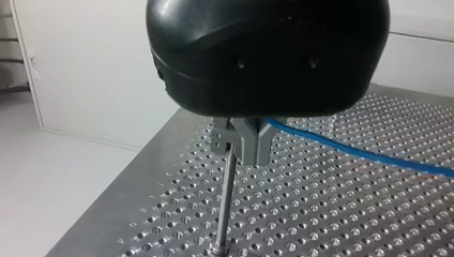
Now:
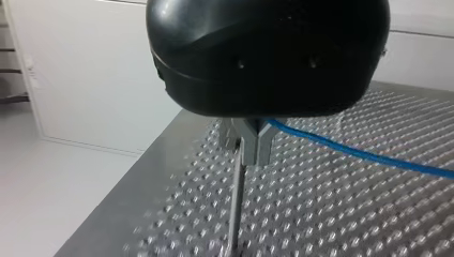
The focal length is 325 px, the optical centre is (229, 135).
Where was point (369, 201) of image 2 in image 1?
[354, 203]
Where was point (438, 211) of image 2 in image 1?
[418, 215]
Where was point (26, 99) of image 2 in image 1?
[27, 89]
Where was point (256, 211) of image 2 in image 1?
[245, 209]
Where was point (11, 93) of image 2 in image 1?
[13, 83]
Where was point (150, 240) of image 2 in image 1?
[144, 235]
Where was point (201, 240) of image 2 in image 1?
[192, 235]
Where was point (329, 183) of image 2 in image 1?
[317, 184]
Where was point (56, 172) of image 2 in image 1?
[55, 163]
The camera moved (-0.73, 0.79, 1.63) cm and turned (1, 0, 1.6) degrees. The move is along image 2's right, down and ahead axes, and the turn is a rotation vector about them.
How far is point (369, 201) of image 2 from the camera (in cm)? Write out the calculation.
Match in image 1: (354, 203)
Lens distortion: small
With the camera's turn undone = (354, 203) rotated by (-1, 0, -1.6) degrees = (356, 205)
Shift in x = 356 - 369 = -13 px
Pixels from centre = 356 - 229 = 127 px
Depth = (focal length * move right - pixels from centre * move ahead) / shift = (325 * (-0.73) - 127 * 1.63) / (-13) = (-237.25 - 207.01) / (-13) = -444.26 / (-13) = 34.2 cm
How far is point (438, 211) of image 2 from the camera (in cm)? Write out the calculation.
Match in image 1: (418, 215)
Lens distortion: small
With the camera's turn undone = (418, 215) rotated by (-1, 0, -1.6) degrees = (421, 216)
Shift in x = 421 - 438 = -17 px
Pixels from centre = 421 - 229 = 192 px
Depth = (focal length * move right - pixels from centre * move ahead) / shift = (325 * (-0.73) - 192 * 1.63) / (-17) = (-237.25 - 312.96) / (-17) = -550.21 / (-17) = 32.4 cm
